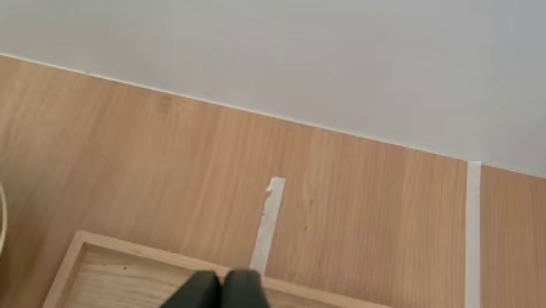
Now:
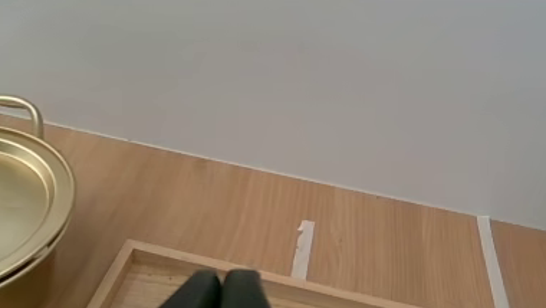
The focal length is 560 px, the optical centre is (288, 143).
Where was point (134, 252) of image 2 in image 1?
[85, 245]
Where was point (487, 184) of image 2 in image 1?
[482, 136]
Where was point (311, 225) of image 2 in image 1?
[281, 183]
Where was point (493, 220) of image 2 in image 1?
[485, 166]
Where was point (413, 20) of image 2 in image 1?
out of view
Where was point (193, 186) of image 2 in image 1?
[155, 135]
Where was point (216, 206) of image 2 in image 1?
[179, 162]
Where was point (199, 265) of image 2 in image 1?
[152, 259]
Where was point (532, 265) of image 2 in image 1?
[516, 226]
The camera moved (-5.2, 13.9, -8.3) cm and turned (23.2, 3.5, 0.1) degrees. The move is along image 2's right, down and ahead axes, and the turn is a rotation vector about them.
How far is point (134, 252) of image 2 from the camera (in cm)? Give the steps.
Same point in image 1: (85, 245)
Lens distortion: small
Without the rotation = (85, 245) rotated by (-23.2, -3.5, -0.1) degrees = (4, 522)
Disparity in y = 522 − 252 = 270 px
Pixels from centre = 522 − 143 = 379 px
Depth = (focal length × move down − pixels from centre × move ahead) ÷ disparity = (560 × 13.9 − 379 × (-8.3)) ÷ 270 = (7784 − (-3145.7)) ÷ 270 = 10929.7 ÷ 270 = 40.5 cm
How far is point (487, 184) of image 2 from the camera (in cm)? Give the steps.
Same point in image 1: (482, 136)
Lens distortion: small
Without the rotation = (482, 136) rotated by (-23.2, -3.5, -0.1) degrees = (458, 372)
Disparity in y = 372 − 184 = 188 px
Pixels from centre = 372 − 143 = 229 px
Depth = (focal length × move down − pixels from centre × move ahead) ÷ disparity = (560 × 13.9 − 229 × (-8.3)) ÷ 188 = (7784 − (-1900.7)) ÷ 188 = 9684.7 ÷ 188 = 51.5 cm
